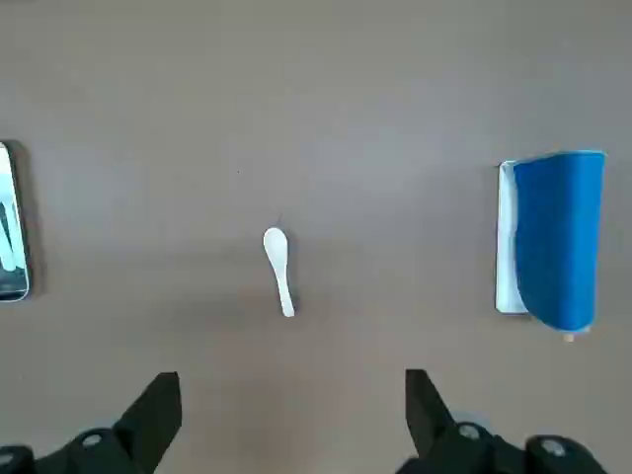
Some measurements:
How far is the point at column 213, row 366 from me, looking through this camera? About 64 centimetres from the camera.
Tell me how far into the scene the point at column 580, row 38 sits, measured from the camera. The depth is 57 centimetres.
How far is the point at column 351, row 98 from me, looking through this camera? Approximately 59 centimetres.
